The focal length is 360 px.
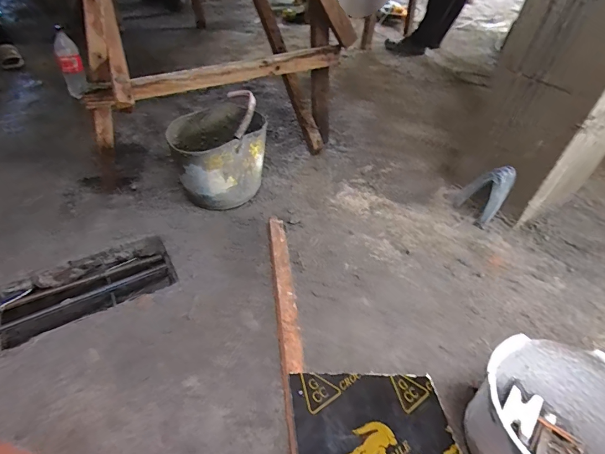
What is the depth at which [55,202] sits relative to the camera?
3.532ft

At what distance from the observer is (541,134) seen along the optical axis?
106.7cm

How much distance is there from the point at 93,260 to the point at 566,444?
3.748 ft

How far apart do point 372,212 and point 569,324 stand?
0.582 meters

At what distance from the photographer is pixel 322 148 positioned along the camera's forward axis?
1462mm

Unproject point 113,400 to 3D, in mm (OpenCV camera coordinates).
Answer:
(-384, 350, 709)

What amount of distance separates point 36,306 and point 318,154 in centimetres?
104.7

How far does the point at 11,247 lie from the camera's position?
37.70 inches

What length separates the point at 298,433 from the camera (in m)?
0.659

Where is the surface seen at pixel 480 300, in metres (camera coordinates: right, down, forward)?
(0.464, 0.195, 1.007)

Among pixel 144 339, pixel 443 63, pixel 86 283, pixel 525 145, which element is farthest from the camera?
pixel 443 63

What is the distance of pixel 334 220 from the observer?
1.207 m

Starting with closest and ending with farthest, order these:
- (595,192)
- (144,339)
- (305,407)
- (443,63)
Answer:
(305,407) → (144,339) → (595,192) → (443,63)

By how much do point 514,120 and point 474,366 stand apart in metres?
0.705

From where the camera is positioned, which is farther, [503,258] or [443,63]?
[443,63]

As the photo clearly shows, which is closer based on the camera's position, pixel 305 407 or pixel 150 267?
pixel 305 407

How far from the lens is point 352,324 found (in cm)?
93.9

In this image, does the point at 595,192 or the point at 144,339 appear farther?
the point at 595,192

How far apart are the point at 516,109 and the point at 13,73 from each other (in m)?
1.956

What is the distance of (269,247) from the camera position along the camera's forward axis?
3.395 feet

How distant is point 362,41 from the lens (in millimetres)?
2440

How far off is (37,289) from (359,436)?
854 mm

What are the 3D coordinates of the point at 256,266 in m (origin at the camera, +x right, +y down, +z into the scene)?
(-0.131, 0.110, 1.011)
